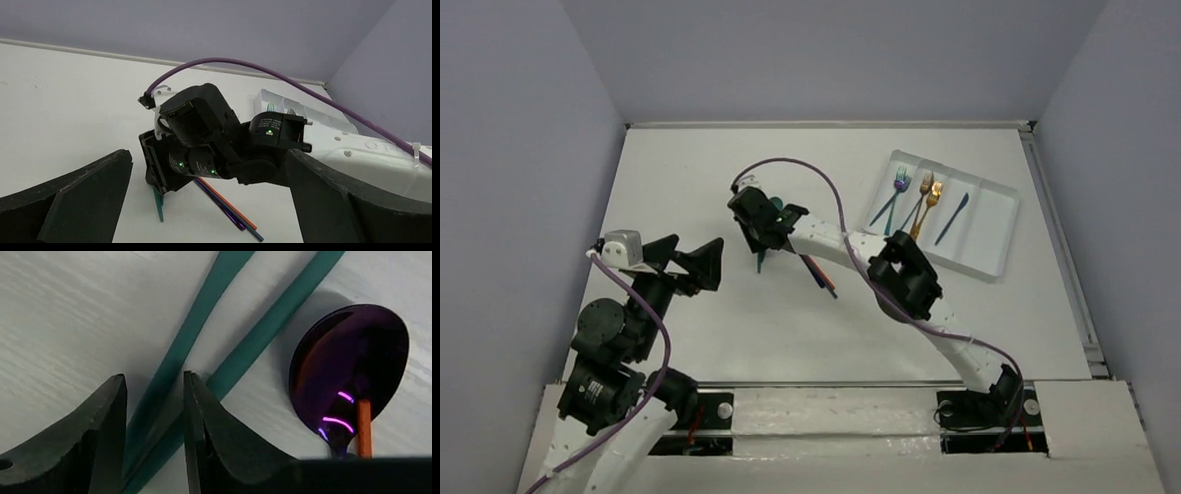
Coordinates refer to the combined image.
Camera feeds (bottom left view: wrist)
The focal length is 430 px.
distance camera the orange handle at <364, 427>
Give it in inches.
5.7 in

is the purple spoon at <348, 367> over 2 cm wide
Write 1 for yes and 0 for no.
1

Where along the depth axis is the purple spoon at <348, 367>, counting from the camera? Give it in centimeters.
13.3 cm

